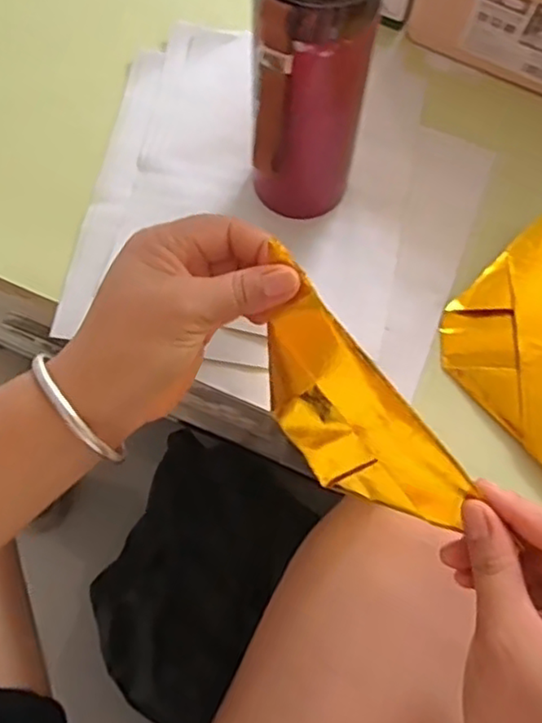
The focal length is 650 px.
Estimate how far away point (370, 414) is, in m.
0.323
